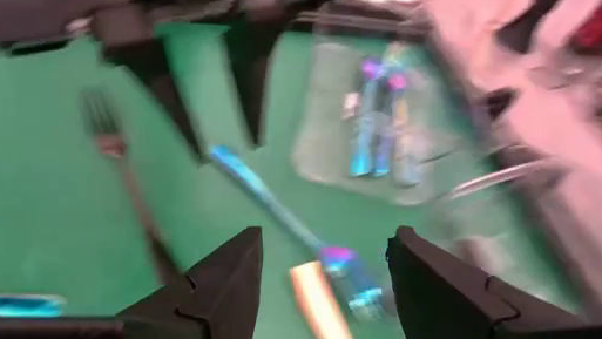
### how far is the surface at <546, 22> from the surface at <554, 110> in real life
1.08 m

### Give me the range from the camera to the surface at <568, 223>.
0.39 m

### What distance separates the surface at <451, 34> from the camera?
2.42 m

